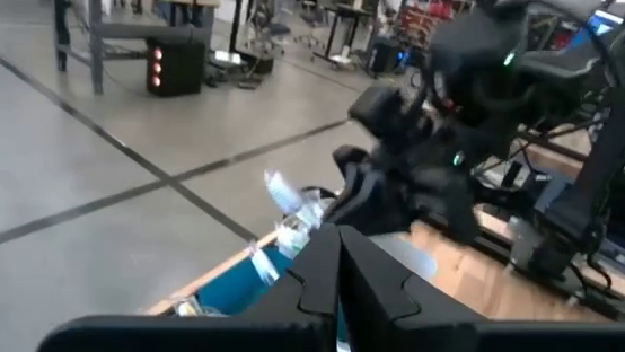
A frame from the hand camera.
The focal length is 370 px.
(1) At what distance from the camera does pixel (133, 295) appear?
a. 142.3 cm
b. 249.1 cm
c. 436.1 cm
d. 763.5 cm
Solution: a. 142.3 cm
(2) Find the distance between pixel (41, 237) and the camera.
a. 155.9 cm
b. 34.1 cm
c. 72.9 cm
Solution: a. 155.9 cm
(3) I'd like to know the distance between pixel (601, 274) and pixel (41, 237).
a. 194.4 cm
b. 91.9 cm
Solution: a. 194.4 cm
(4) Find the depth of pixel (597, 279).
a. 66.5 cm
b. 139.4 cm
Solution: a. 66.5 cm
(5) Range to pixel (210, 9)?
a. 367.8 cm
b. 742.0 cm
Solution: a. 367.8 cm
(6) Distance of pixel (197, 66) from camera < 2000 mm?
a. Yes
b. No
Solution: b. No
